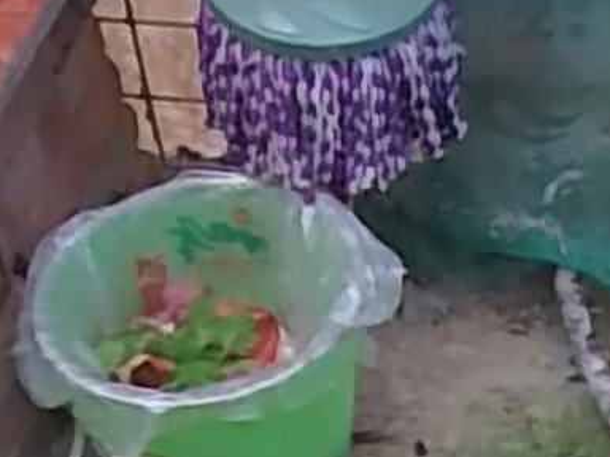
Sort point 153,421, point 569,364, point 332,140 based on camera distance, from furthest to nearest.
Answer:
1. point 569,364
2. point 332,140
3. point 153,421

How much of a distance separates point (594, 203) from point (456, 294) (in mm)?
136

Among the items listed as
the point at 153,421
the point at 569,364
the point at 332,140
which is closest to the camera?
the point at 153,421

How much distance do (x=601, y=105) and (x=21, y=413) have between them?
49.3 cm

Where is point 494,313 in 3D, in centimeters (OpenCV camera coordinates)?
(15.5, 6.9, 99.9)

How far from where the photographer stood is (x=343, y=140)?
79.1cm

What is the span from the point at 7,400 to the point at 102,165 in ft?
0.751

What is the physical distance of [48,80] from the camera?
0.911 m

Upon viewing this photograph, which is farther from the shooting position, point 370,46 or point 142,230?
point 142,230

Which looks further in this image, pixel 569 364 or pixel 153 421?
pixel 569 364

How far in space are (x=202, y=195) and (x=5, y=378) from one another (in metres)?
0.182

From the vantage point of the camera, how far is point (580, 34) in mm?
922

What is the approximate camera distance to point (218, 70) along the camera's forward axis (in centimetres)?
80.1

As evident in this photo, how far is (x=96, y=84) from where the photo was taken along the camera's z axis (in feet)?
3.313

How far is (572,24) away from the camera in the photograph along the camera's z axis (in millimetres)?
918

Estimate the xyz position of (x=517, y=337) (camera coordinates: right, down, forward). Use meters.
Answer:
(0.171, 0.088, 0.988)

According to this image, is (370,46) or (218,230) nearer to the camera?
(370,46)

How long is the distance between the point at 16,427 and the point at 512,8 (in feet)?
1.570

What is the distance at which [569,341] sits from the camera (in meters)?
0.950

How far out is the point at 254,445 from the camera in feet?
2.371

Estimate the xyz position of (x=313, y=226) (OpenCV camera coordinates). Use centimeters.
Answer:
(0.6, -0.2, 82.5)

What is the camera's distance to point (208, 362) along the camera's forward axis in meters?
0.818

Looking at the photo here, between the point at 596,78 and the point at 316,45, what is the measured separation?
0.972 ft
